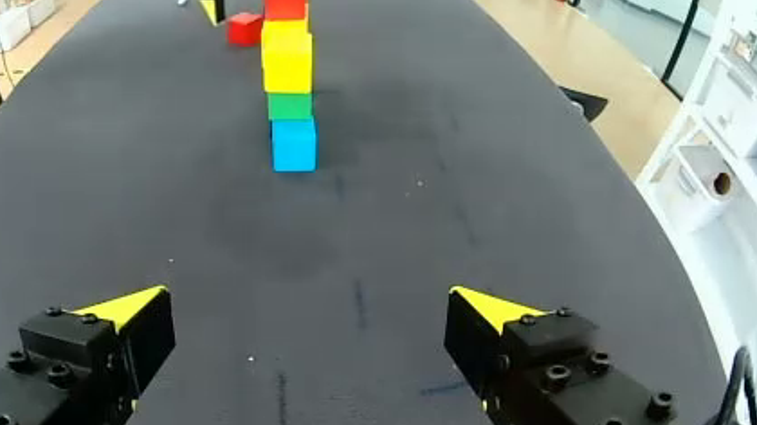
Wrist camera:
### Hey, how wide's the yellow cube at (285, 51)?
31 millimetres.

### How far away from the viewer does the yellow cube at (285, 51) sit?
230 millimetres.

